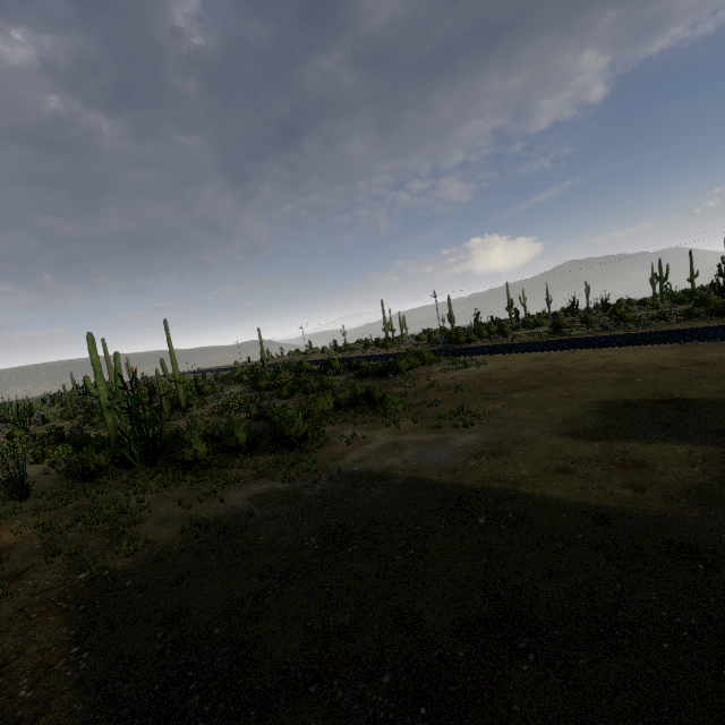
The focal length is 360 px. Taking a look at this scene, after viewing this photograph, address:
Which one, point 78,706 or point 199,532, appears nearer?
point 78,706

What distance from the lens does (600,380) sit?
20234mm

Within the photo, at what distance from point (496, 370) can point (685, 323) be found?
20.8 meters

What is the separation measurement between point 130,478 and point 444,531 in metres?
16.6

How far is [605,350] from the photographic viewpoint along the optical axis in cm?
2786

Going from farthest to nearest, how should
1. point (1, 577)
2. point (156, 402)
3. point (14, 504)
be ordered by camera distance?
1. point (156, 402)
2. point (14, 504)
3. point (1, 577)

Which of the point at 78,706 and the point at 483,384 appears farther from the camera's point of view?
the point at 483,384

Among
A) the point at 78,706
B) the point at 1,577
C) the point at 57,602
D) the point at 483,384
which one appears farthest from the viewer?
the point at 483,384

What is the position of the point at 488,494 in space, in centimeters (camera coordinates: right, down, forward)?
(357, 373, 1025)

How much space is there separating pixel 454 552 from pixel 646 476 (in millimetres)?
5950

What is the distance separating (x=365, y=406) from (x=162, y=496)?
44.7ft

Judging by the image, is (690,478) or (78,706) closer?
(78,706)

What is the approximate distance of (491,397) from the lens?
21.2 m

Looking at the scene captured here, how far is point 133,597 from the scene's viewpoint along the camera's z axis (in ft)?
28.2

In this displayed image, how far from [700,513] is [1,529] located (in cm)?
2234

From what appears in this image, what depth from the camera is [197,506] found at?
13297 mm

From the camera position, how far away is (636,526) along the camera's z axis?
7.75 m

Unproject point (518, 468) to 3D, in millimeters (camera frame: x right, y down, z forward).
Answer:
(4951, 3367, 11523)

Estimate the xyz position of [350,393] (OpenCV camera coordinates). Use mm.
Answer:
(-827, 2166, 25203)

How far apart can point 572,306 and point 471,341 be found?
109ft

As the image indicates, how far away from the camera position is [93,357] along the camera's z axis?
19953 mm

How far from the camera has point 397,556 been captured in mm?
8164

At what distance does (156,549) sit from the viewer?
10.6 m
